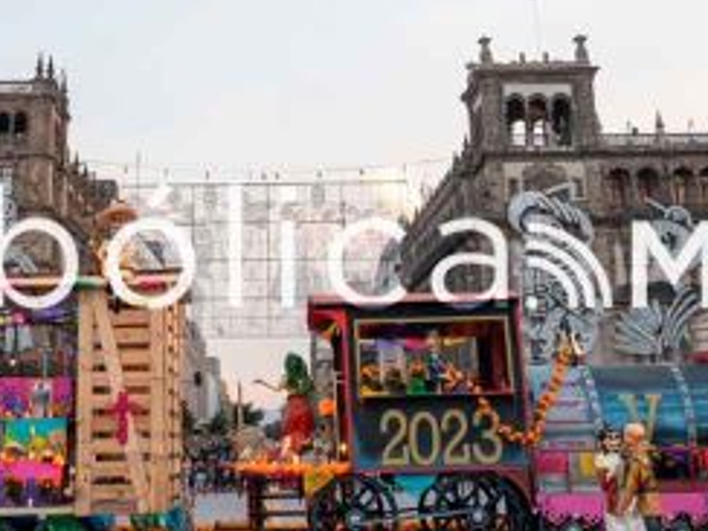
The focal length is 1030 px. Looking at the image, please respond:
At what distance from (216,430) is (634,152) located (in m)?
30.0

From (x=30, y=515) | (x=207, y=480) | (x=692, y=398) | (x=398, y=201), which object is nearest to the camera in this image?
(x=30, y=515)

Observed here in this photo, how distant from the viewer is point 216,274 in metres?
50.9

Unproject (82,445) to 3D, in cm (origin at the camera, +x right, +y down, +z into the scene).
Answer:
(-345, 229, 1287)

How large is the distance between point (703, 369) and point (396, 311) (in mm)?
4791

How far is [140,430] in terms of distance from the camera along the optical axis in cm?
1313

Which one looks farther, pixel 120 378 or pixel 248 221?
pixel 248 221

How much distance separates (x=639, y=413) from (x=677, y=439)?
605 millimetres

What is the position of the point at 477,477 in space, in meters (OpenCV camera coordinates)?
(1.62, 2.87, 14.60)

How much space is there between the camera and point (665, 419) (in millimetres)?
15308

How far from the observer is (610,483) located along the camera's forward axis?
42.5ft

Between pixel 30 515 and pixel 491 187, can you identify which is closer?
pixel 30 515

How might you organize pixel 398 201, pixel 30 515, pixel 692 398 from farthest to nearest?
pixel 398 201, pixel 692 398, pixel 30 515

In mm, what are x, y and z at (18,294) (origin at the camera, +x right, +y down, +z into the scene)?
(-4520, 405, 13455)

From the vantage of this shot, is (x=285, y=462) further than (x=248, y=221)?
No

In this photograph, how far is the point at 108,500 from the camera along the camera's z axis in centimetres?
1292

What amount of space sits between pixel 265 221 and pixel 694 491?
36.8 metres

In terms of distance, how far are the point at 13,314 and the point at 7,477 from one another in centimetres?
278

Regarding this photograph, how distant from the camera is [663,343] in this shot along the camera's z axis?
3320 centimetres

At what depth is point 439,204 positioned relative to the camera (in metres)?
69.7

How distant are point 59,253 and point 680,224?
30.7 m

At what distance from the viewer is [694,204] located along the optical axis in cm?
5668

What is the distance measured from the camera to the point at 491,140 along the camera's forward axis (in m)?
54.1
